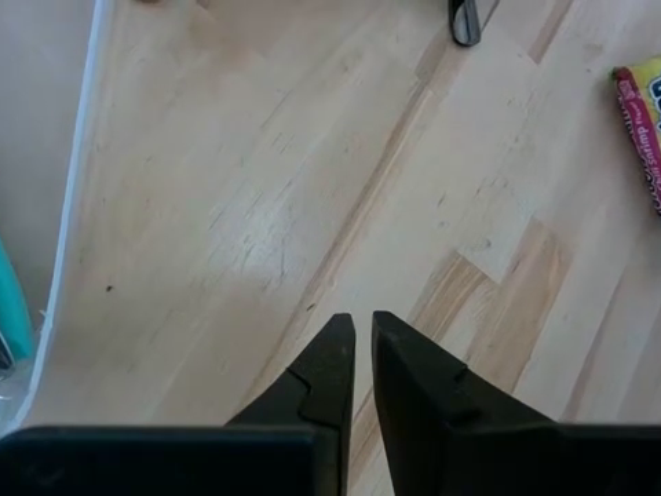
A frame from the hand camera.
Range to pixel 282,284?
20.8 centimeters.
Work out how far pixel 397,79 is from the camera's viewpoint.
23.3 centimeters.
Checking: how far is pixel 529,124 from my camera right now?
26.8 centimeters.
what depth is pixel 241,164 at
20.1 centimeters.
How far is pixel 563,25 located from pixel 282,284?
24.1 centimeters.
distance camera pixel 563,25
28.1 centimeters.
